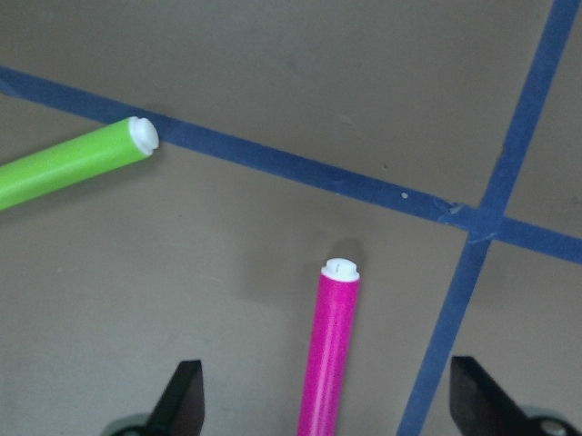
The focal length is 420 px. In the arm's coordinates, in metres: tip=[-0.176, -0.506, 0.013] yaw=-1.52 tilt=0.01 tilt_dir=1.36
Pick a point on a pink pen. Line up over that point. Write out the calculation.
Pink pen: at (336, 303)
Going straight down, the gripper lands at: (323, 363)
Offset right in the picture ~ 0.005 m
Offset up in the picture ~ 0.025 m
Picture right, in the arm's axes = (cos(yaw), sin(yaw)) = (cos(-1.52), sin(-1.52)) = (0.051, -0.999)
Picture up, in the arm's axes = (-sin(yaw), cos(yaw)) = (0.999, 0.051)
Move = offset right * picture right + offset up * picture up = 0.005 * (0.051, -0.999) + 0.025 * (0.999, 0.051) = (0.025, -0.004) m
Target = tip + move = (-0.176, -0.506) + (0.025, -0.004) = (-0.151, -0.510) m
Length of the move = sqrt(0.025**2 + (-0.004)**2) = 0.025 m
Lined up before moving (within 0.02 m)? 0.025 >= 0.02, so no
